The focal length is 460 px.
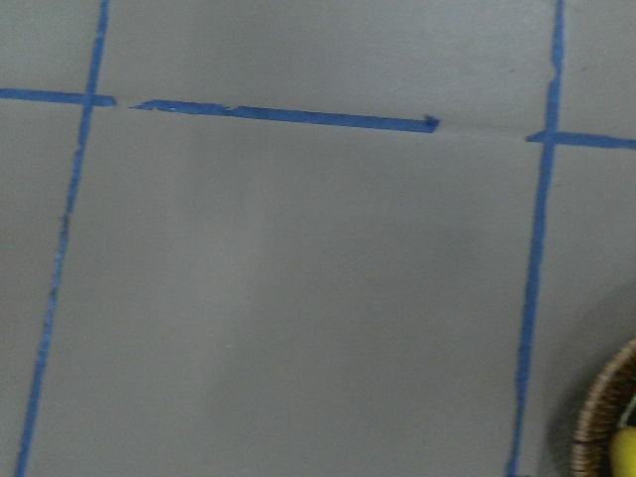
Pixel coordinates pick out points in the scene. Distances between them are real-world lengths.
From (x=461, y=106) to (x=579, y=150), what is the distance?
0.098m

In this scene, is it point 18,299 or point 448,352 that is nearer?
point 448,352

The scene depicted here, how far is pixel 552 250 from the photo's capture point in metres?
0.357

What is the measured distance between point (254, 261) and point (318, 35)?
7.93 inches

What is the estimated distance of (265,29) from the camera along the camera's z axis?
400mm

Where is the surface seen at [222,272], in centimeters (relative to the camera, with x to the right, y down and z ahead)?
(-8.2, 3.0, 38.7)

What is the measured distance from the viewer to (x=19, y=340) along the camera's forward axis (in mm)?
402

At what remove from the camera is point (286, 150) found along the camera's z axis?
1.276 feet

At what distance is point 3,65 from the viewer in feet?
1.402

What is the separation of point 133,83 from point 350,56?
194 millimetres

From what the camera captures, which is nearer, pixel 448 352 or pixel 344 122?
pixel 448 352

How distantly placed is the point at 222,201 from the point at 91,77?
0.170 meters

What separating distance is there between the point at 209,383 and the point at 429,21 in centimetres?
35.3

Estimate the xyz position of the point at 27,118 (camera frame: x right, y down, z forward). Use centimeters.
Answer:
(-26.7, -10.8, 41.9)

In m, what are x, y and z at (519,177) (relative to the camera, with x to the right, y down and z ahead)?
(0.159, -0.047, 0.365)

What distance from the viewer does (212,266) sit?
1.274 ft

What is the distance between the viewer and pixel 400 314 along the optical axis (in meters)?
0.367

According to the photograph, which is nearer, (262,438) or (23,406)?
(262,438)

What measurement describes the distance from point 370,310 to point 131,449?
0.231 meters

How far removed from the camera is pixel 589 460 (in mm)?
305

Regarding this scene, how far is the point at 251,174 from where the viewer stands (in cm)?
39.1
